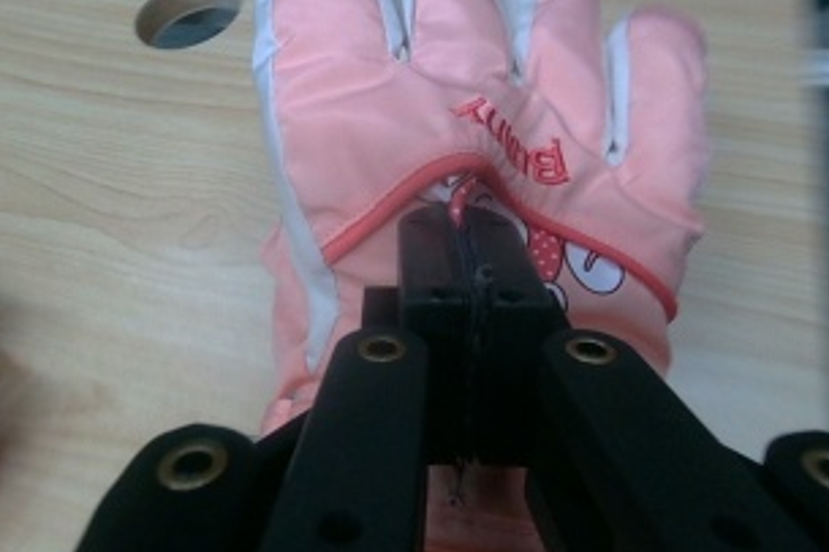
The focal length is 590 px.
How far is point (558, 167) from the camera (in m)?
0.12
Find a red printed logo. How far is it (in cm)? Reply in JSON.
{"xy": [539, 164], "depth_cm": 12.3}
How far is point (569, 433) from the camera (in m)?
0.06
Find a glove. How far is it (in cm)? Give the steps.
Location: (444, 99)
Opposite edges: (276, 167), (708, 154)
Apparent size = √((708 - 276)² + (167 - 154)²) = 432 px
True size ≈ 9.4 cm
Depth = focal length · true size / apparent size = 590 · 9.4 / 432 = 12.8 cm
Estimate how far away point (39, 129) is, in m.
0.24
